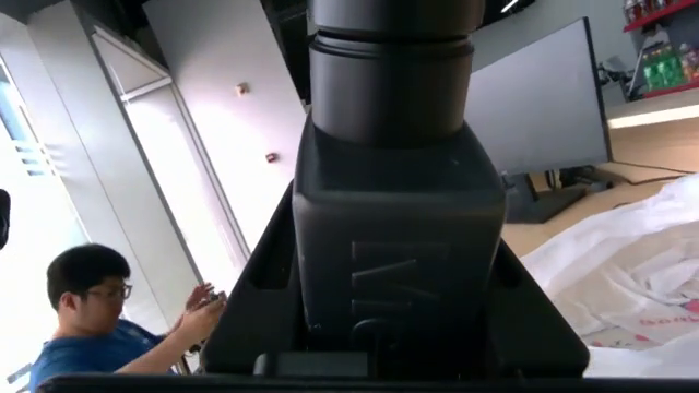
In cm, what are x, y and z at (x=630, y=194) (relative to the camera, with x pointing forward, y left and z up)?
(71.6, -57.8, 0.7)

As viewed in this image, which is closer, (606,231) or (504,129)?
(606,231)

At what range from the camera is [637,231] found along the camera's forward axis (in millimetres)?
438

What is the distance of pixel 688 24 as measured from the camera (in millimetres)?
1836

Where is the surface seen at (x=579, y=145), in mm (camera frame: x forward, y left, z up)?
(688, -455, 102)

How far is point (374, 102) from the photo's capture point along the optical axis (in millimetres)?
66

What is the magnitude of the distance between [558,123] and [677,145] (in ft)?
0.662

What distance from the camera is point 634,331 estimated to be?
378 mm

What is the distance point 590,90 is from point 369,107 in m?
0.750

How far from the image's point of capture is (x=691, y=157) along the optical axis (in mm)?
639

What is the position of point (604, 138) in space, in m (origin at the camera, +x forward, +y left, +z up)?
(0.646, -0.474, 0.110)

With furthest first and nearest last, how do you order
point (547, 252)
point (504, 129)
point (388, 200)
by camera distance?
point (504, 129) > point (547, 252) > point (388, 200)

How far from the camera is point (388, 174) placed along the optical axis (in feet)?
0.211

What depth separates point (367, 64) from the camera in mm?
63

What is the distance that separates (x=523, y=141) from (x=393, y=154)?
2.809ft

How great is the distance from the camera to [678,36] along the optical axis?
188.4 centimetres

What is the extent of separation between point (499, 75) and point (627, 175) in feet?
1.168

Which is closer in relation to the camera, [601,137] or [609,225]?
[609,225]

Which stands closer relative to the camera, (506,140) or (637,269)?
(637,269)

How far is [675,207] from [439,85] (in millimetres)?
486

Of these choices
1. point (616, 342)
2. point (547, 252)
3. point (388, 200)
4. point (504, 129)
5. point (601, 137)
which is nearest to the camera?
point (388, 200)

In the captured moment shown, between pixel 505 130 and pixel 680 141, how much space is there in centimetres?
32.0

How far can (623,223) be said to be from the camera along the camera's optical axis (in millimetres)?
444
